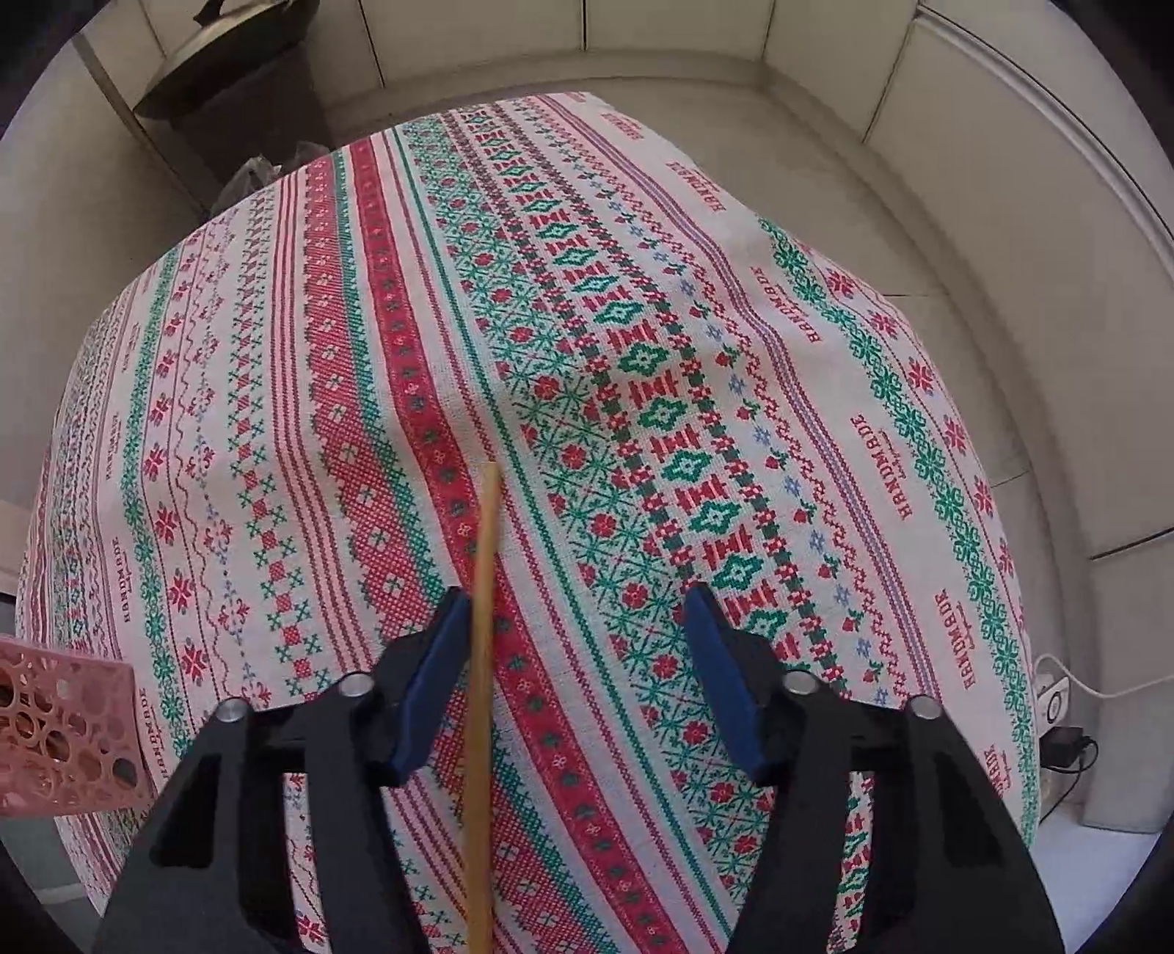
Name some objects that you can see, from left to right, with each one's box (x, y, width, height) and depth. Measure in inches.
1. patterned tablecloth: [19, 93, 1019, 861]; 5.1 in
2. wooden stick: [463, 462, 39, 492]; 4.0 in

